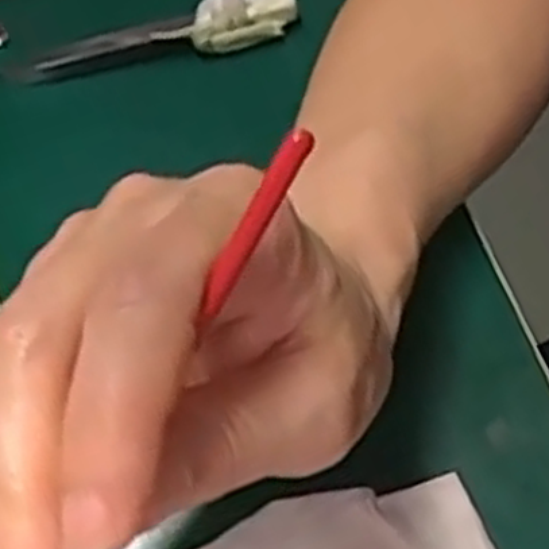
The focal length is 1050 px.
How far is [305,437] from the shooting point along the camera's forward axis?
0.187 metres

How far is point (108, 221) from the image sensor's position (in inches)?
7.35

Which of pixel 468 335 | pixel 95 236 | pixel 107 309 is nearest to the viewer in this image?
pixel 107 309

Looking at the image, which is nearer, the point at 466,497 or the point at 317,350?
the point at 317,350

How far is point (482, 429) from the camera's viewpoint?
0.292 m

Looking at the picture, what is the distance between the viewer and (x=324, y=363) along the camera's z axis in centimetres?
19.7

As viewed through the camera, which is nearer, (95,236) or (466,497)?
(95,236)

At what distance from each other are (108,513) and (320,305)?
0.065 metres

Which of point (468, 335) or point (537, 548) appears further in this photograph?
point (468, 335)

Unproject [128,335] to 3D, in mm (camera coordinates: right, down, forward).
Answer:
(-21, 9, 154)

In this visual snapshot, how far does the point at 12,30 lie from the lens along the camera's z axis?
1.253 feet

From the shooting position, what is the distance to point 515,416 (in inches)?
11.47

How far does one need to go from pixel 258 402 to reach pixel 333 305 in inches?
1.06

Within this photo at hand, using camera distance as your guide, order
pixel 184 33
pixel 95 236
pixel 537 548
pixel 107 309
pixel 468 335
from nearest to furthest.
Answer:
1. pixel 107 309
2. pixel 95 236
3. pixel 537 548
4. pixel 468 335
5. pixel 184 33

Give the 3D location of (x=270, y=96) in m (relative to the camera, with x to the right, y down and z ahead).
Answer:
(-0.001, -0.066, 0.394)

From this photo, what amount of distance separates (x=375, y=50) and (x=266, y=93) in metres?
0.093

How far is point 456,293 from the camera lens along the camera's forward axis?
0.302 metres

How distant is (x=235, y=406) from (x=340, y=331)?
29 mm

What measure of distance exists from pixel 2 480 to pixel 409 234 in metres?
0.132

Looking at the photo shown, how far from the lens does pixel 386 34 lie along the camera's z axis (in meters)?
0.311

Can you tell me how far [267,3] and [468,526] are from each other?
19.4cm

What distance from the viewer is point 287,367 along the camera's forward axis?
19.4 cm

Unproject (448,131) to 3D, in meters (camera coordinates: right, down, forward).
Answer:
(0.048, -0.039, 0.291)
